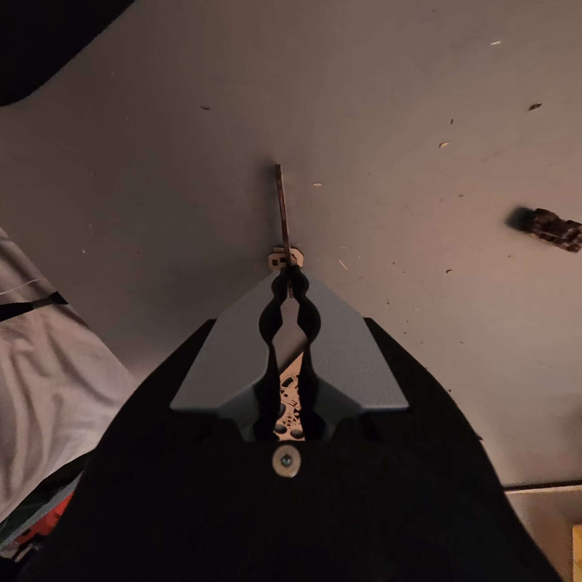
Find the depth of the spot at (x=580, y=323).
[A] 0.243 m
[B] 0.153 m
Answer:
B
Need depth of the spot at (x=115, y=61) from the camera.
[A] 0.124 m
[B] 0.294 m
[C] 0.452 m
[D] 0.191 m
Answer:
A
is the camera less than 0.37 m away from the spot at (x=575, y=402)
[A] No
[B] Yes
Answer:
B
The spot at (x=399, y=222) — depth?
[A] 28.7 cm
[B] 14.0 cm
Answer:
B
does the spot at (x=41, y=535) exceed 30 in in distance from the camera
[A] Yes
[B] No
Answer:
A
